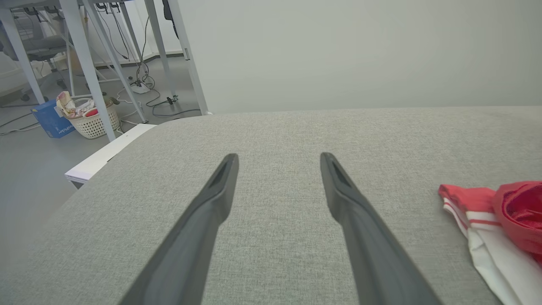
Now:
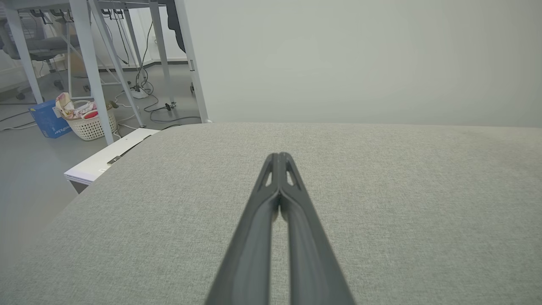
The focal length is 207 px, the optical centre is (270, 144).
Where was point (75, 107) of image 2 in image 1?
[76, 106]
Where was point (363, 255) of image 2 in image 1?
hidden
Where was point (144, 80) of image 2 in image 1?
[145, 75]
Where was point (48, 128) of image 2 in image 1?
[52, 128]
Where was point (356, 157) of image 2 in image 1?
[370, 147]
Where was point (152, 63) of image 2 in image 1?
[153, 57]
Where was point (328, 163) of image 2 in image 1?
[338, 156]
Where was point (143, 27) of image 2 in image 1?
[141, 19]
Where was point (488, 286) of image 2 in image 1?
out of view
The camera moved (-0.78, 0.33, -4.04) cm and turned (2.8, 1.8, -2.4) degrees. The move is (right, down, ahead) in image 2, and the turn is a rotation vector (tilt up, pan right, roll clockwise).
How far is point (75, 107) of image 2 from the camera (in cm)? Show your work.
In image 1: (76, 106)
Lens distortion: too large to triangulate
Estimated depth ~ 121.8 cm
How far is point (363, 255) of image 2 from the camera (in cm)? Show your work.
In image 1: hidden, so can't triangulate
Estimated depth ~ 20.5 cm
